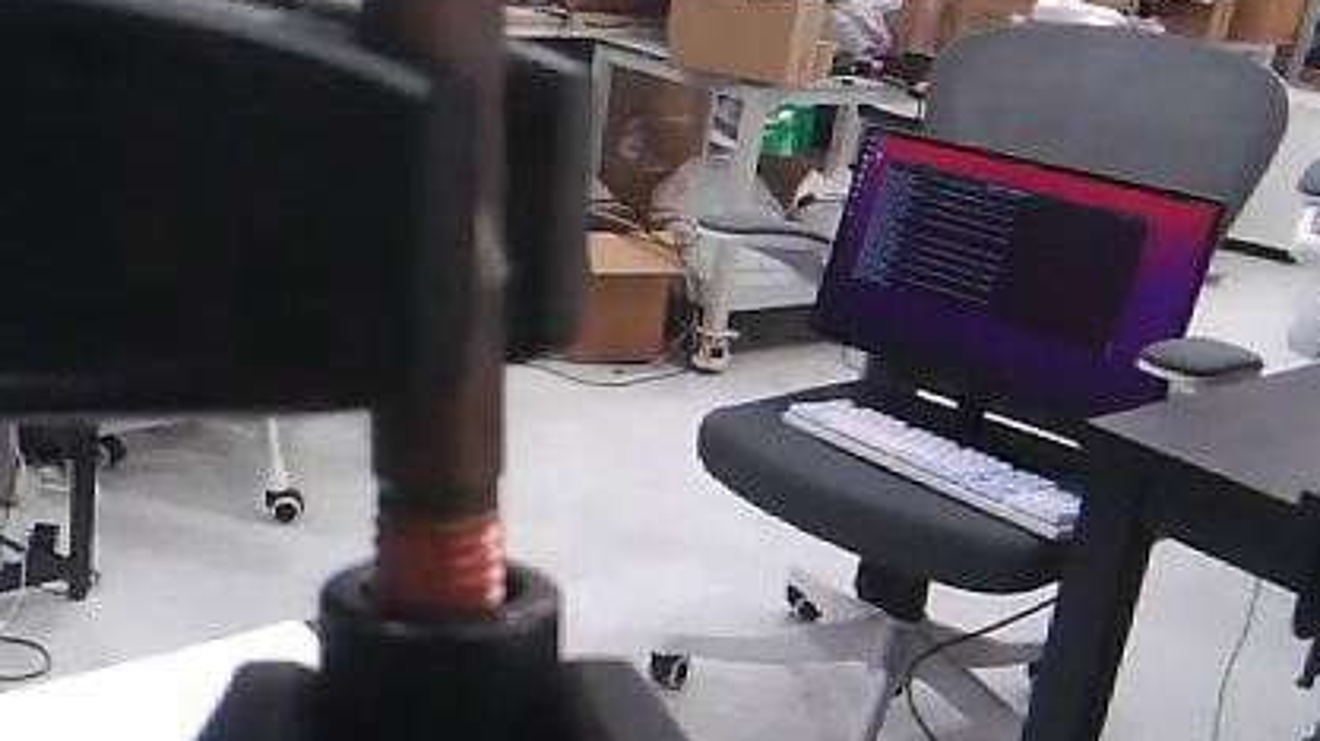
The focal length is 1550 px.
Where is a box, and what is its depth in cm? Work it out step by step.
Location: (751, 30)
Edges: (672, 18), (820, 38)
Size in the image = √((820 − 672)² + (38 − 18)²) = 149 px
Physical size ≈ 31.9 cm
Distance from the camera = focal length × physical size / size in the image = 1550 × 31.9 / 149 = 331.8 cm
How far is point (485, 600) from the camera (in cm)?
10.5
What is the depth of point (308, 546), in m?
2.437
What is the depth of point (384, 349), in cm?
9.9
